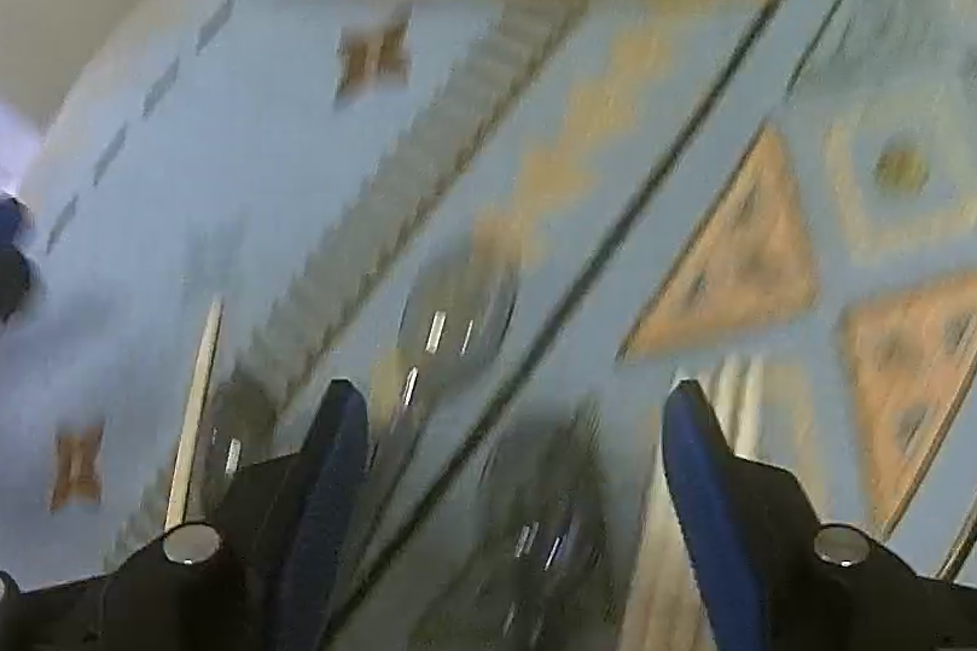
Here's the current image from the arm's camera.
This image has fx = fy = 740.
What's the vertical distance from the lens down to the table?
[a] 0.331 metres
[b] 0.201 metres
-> b
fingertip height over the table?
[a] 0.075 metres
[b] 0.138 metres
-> a
